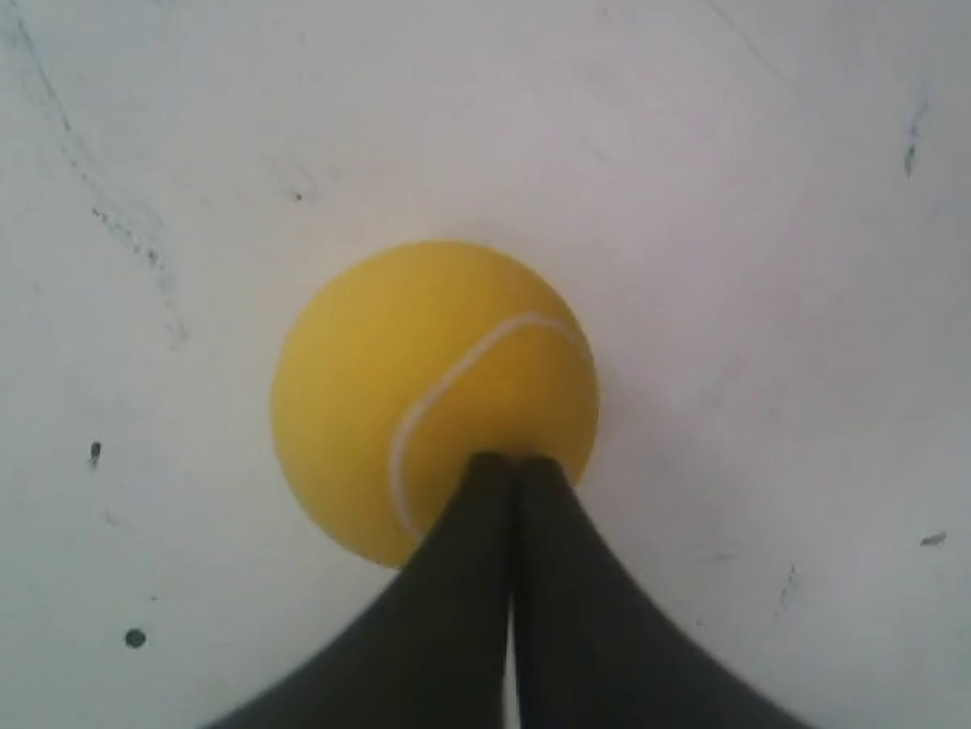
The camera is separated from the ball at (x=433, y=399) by 13cm.
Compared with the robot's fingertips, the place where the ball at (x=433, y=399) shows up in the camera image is higher.
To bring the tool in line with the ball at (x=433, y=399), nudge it left.
